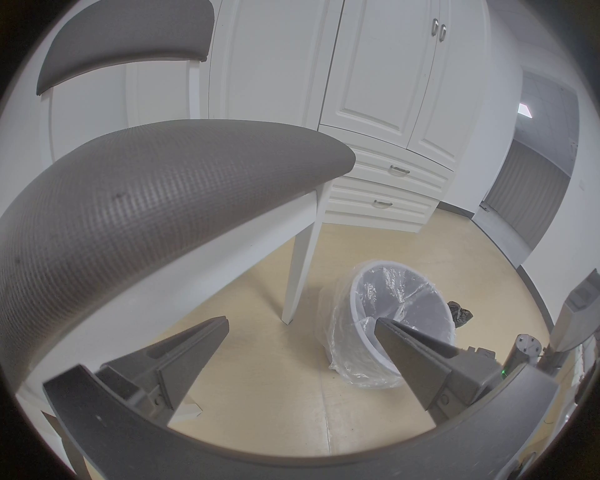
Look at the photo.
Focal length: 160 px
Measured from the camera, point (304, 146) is 94 millimeters away.
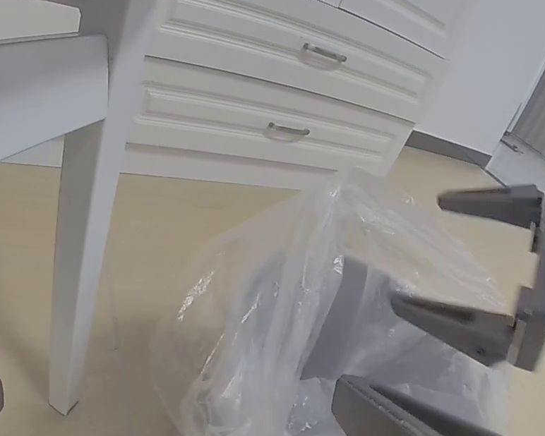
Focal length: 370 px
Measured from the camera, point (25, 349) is 355 millimeters away.
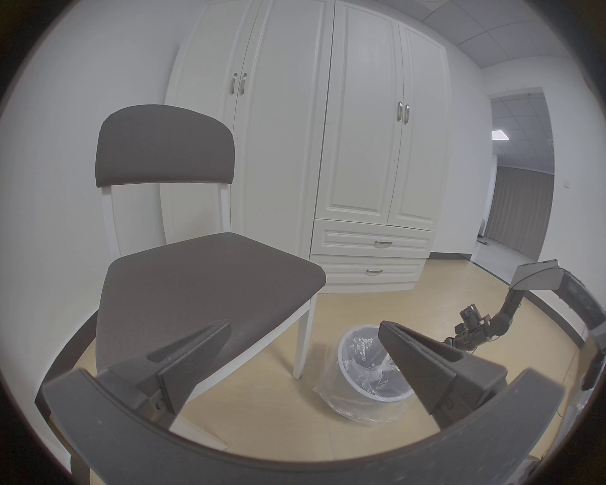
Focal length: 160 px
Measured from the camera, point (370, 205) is 777 millimeters away.
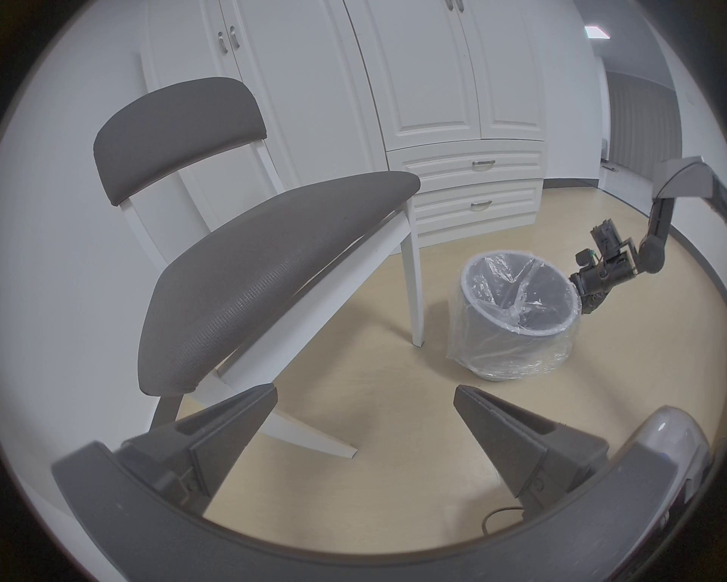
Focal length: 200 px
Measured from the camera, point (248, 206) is 681 millimeters away.
